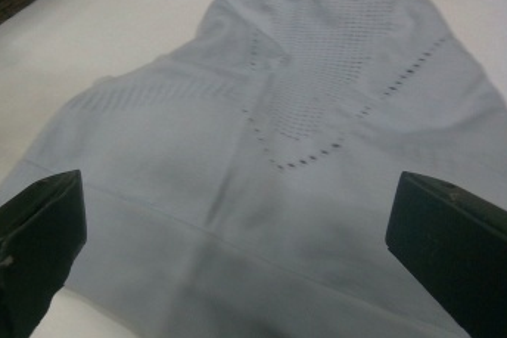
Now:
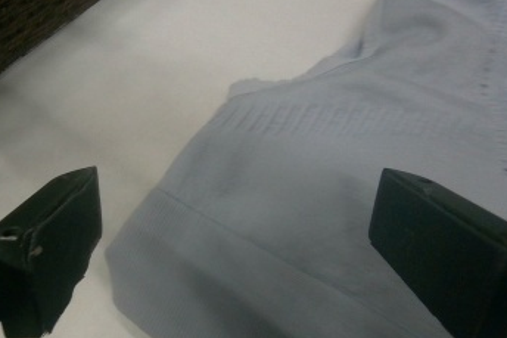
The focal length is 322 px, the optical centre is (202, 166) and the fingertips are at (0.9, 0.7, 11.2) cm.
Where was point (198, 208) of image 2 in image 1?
[53, 169]
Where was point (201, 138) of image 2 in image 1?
[55, 118]
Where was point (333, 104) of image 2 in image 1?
[147, 84]
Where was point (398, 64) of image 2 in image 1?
[189, 52]
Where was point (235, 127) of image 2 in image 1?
[81, 109]
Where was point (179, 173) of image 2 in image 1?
[38, 146]
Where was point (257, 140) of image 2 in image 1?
[97, 116]
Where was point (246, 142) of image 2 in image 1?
[89, 118]
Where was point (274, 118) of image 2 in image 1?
[110, 99]
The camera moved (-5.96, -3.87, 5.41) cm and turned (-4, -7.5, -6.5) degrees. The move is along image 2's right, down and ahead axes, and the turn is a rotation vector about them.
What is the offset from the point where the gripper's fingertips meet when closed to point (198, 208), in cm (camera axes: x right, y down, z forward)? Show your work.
Match in image 1: (53, 169)
Lens distortion: small
Corrected for the turn = (53, 169) rotated by (4, 7.5, 6.5) degrees = (103, 133)
Parallax in x = 103 - 198 = -95 px
Pixels from centre = 103 - 202 = -99 px
Depth = (focal length * move right - pixels from centre * move ahead) / parallax = (322 * (-5.96) - (-99) * 5.41) / (-95) = (-1919.12 - (-535.59)) / (-95) = -1383.53 / (-95) = 14.6 cm
Right of the camera = (x - centre x) * depth / focal length = (198 - 202) * 14.6 / 322 = -0.2 cm
Down from the camera = (y - centre y) * depth / focal length = (208 - 166) * 14.6 / 322 = 1.9 cm
Offset = (right, down, depth) - fingertips = (-0.2, 1.9, 14.6) - (0.9, 0.7, 11.2) = (-1.1, 1.2, 3.4) cm
Would closing now pinch that exact spot? no
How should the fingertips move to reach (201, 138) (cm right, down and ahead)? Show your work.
Match in image 1: (55, 118)
Lens distortion: small
Corrected for the turn = (55, 118) rotated by (4, 7.5, 6.5) degrees = (109, 84)
Parallax in x = 109 - 201 = -92 px
Pixels from centre = 109 - 202 = -93 px
Depth = (focal length * move right - pixels from centre * move ahead) / parallax = (322 * (-5.96) - (-93) * 5.41) / (-92) = (-1919.12 - (-503.13)) / (-92) = -1415.99 / (-92) = 15.4 cm
Right of the camera = (x - centre x) * depth / focal length = (201 - 202) * 15.4 / 322 = 0.0 cm
Down from the camera = (y - centre y) * depth / focal length = (138 - 166) * 15.4 / 322 = -1.3 cm
Offset = (right, down, depth) - fingertips = (0.0, -1.3, 15.4) - (0.9, 0.7, 11.2) = (-0.9, -2.0, 4.2) cm
Would closing now pinch that exact spot? no
